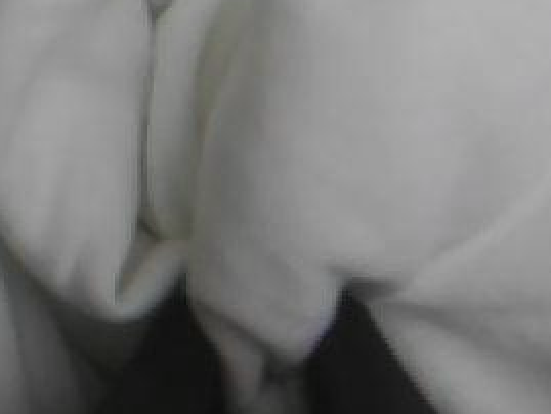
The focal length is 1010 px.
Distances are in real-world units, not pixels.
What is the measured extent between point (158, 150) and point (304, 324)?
0.084ft

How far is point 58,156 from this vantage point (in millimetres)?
110

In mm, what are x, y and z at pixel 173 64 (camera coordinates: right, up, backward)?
(-12, 16, -114)

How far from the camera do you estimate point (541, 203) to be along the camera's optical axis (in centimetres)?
11.2

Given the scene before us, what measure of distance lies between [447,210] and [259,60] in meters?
0.03

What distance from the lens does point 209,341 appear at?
10.4 cm

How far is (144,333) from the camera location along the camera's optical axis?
111 mm

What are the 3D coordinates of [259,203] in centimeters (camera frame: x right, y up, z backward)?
(-0.2, 0.0, -10.6)

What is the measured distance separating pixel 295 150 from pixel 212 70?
16 mm

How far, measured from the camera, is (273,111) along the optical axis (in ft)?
0.35

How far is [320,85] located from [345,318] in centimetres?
2.5

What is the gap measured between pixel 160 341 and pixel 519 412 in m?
0.04

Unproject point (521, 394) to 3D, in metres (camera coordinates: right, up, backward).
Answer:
(0.026, -0.020, -0.113)

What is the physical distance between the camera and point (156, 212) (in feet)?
0.38

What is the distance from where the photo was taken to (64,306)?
0.372 feet

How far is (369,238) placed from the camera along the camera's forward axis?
0.353 ft

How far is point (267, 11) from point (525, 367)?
0.156 ft

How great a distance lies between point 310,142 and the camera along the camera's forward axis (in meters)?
0.11
